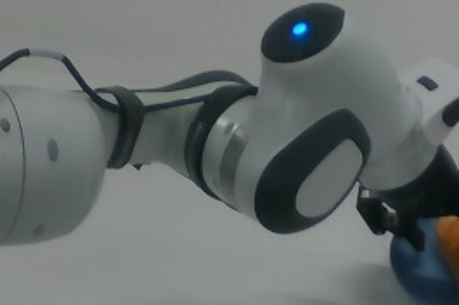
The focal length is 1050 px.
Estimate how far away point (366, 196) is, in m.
1.008
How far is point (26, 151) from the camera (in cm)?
65.8
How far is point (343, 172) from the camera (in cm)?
82.2
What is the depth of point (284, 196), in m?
0.806
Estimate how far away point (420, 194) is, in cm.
92.6
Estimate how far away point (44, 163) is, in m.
0.663
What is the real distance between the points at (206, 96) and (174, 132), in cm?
4.1
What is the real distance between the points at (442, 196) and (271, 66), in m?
0.231
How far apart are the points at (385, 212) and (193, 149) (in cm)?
26.9
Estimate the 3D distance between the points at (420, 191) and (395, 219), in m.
0.122
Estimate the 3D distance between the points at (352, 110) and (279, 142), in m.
0.067
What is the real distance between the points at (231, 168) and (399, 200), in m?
0.189
